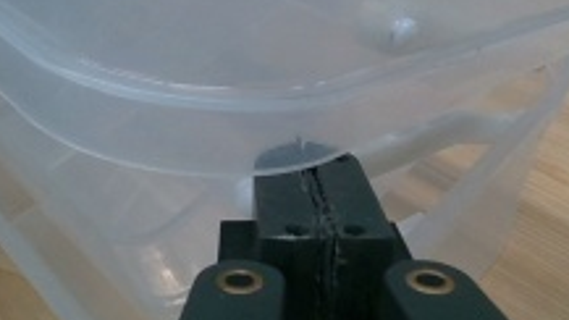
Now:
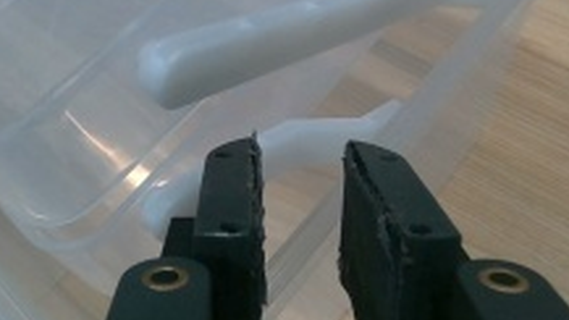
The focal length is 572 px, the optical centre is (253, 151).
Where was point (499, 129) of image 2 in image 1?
[522, 244]
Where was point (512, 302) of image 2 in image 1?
on the gripper
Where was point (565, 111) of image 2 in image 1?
out of view
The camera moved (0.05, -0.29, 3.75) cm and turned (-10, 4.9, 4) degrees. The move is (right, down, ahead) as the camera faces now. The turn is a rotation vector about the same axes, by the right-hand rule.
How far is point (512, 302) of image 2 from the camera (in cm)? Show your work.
Match in image 1: it moves with the camera, so can't triangulate
Depth by eye ≈ 6.4 cm
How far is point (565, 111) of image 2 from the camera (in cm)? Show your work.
Match in image 1: out of view, so can't triangulate
Depth by eye ≈ 23.0 cm
